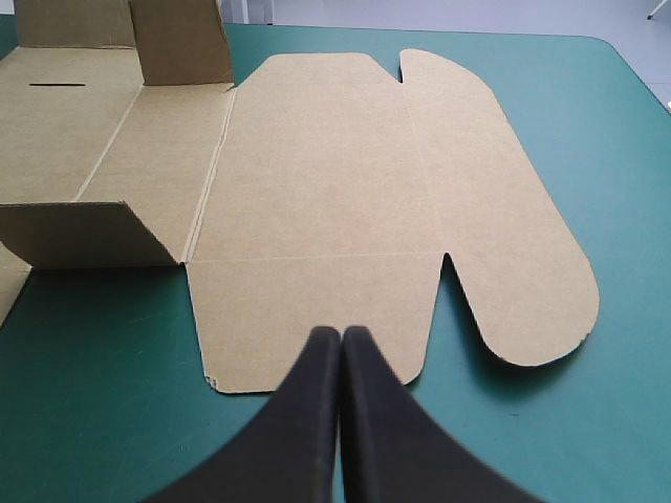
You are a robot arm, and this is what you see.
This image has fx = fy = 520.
Next, the distance between the box seen at (326, 200) and the spot at pixel (525, 320). Use millimeters.
=> 176mm
I want to know how far the box seen at (326, 200) is from the camera. Use millimeters.
=> 421mm
I'd like the distance from the camera to the spot at pixel (525, 320). Use millimeters.
=> 330mm
The spot at pixel (495, 405) is it farther from camera than the spot at pixel (221, 245)? Return a boolean.
=> false
I want to know how far the spot at pixel (290, 478) is from the camera. Use millimeters.
=> 64mm
